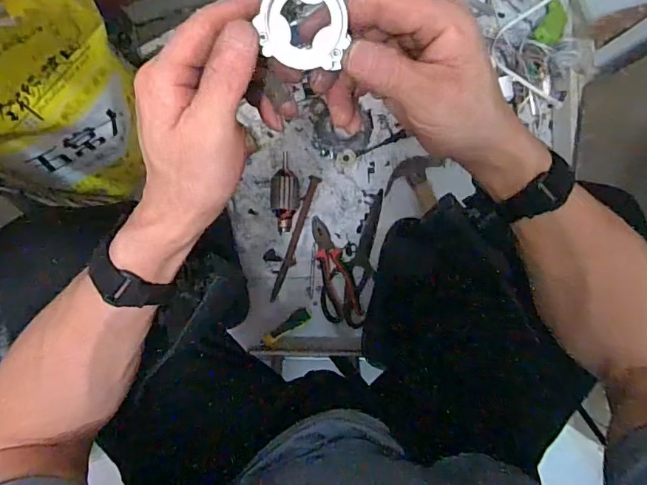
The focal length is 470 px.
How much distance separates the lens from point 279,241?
89.7cm

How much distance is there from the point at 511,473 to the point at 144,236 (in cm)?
35.5

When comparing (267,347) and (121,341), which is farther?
(267,347)

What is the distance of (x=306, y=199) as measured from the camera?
0.896m

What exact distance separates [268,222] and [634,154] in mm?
608

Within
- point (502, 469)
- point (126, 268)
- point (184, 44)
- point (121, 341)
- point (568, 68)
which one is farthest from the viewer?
point (568, 68)

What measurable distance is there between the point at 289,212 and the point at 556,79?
55.5 cm

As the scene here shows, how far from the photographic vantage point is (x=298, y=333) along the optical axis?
2.966 ft

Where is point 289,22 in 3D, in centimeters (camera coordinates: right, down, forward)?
(-1.9, -12.1, 26.0)

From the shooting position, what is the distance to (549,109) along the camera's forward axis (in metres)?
0.905

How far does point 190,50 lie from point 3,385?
27.0cm

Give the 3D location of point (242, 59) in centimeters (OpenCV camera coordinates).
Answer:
(-4.3, -9.5, 24.6)

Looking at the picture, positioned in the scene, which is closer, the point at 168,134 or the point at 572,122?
the point at 168,134

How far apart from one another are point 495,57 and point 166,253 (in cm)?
83.8

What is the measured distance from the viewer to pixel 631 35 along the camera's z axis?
77.9 cm

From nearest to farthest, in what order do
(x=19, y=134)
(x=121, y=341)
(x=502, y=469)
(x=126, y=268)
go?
(x=126, y=268) < (x=121, y=341) < (x=502, y=469) < (x=19, y=134)

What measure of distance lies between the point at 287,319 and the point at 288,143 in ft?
1.110

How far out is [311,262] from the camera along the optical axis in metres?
0.906

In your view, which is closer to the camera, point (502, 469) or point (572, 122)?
point (502, 469)

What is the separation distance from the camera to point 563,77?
2.856ft

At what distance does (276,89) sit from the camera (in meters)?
0.294

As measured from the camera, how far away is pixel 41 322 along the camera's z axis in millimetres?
329

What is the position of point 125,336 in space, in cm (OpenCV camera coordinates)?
(-14.1, 6.7, 33.5)
